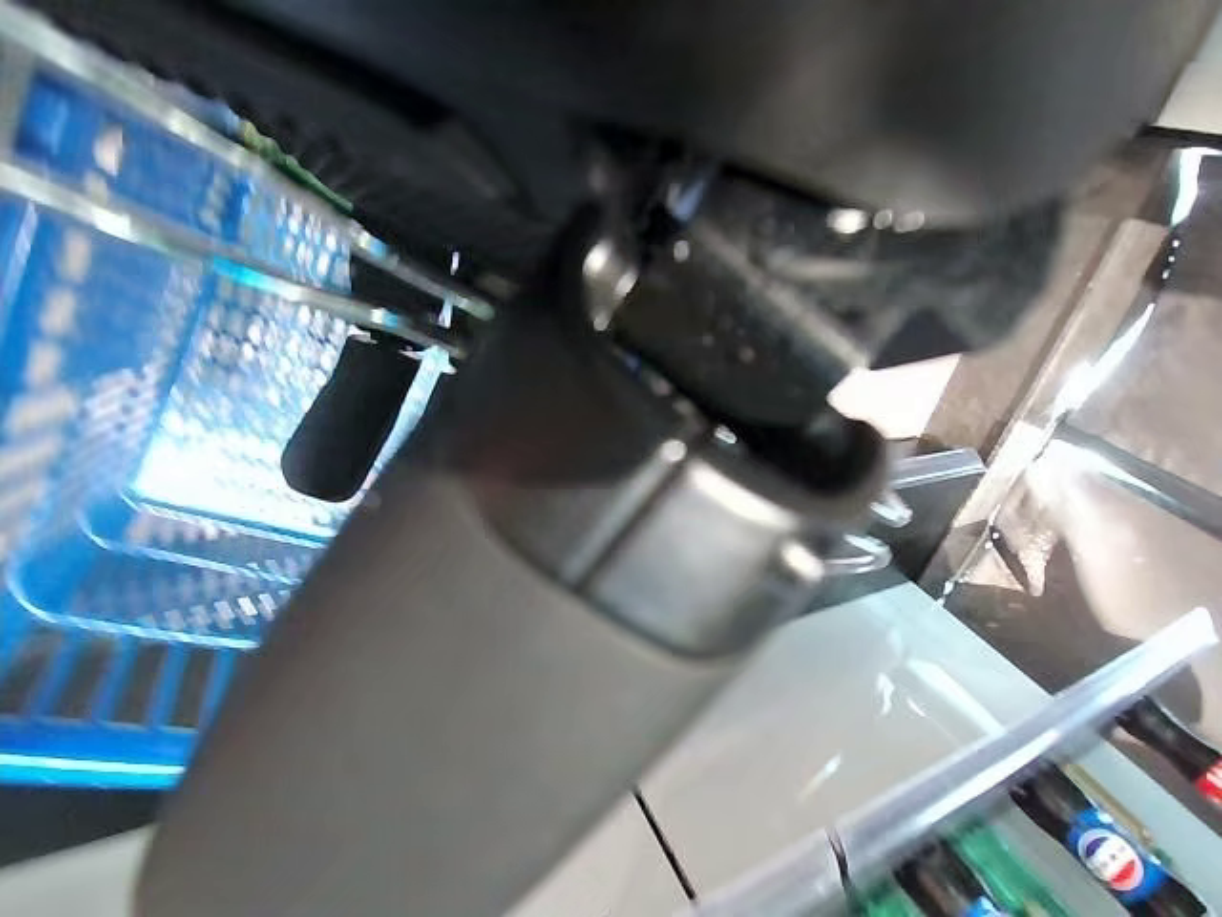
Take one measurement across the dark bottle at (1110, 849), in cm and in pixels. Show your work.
Actual size ≈ 5.0 cm
Opposite edges: (1091, 871), (1126, 833)
Size in pixels = √((1126 - 1091)² + (871 - 833)²) = 52 px
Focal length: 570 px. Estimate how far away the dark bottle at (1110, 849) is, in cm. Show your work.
Depth = focal length · actual size / size in pixels = 570 · 5.0 / 52 = 54.8 cm
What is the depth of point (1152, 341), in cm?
96.9
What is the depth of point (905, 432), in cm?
110.3
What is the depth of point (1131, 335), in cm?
98.9
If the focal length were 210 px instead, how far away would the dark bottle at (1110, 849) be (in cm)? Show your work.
Depth = focal length · actual size / size in pixels = 210 · 5.0 / 52 = 20.2 cm
